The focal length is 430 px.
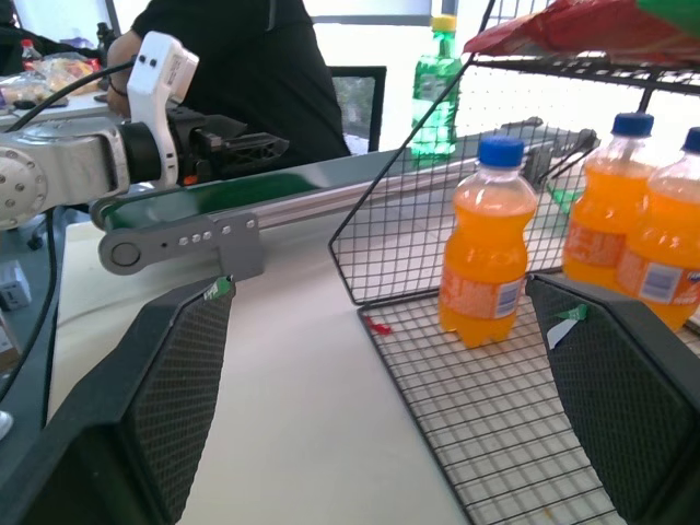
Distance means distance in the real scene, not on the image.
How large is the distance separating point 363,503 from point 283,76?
2.539 feet

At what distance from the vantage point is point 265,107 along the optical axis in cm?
82.5

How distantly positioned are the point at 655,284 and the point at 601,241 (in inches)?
2.23

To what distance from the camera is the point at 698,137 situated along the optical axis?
0.920 feet

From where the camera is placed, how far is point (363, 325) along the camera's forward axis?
370mm

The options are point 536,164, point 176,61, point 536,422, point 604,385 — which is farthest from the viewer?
point 536,164

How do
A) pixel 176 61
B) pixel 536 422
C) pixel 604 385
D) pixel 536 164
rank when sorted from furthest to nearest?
pixel 536 164 > pixel 176 61 > pixel 536 422 > pixel 604 385

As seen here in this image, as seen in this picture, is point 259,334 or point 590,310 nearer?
point 590,310

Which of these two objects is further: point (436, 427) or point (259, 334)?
point (259, 334)

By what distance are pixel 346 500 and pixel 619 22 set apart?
0.270 metres

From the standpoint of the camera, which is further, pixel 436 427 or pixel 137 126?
pixel 137 126

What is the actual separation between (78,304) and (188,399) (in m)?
0.403

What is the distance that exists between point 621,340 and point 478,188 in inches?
9.37

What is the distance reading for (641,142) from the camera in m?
0.335

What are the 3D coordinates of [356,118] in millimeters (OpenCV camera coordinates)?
(30, -384, 1150)

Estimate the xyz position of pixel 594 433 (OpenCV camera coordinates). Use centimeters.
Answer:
(4.4, 3.1, 7.6)

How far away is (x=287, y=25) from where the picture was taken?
31.66 inches

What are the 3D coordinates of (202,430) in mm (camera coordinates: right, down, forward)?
(-26, 31, 79)

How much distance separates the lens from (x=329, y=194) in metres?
0.454

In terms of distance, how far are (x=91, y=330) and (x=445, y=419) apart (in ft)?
0.995

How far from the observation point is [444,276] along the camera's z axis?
33.5 cm

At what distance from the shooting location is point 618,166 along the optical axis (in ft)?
1.115

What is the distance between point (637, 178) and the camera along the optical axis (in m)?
0.334
